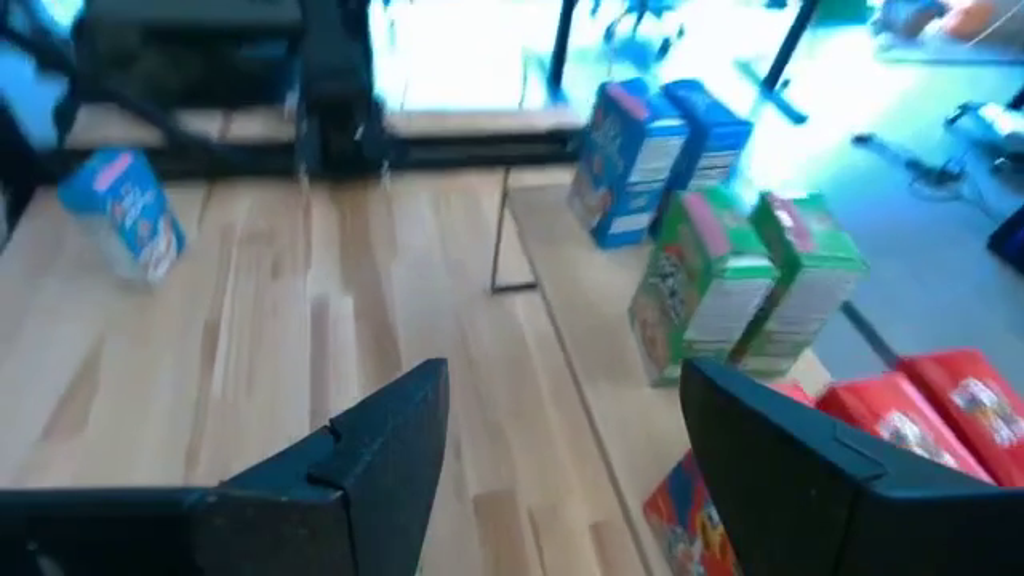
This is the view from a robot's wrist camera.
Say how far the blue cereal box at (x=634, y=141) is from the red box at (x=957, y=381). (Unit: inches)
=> 9.6
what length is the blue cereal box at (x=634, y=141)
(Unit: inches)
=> 5.2
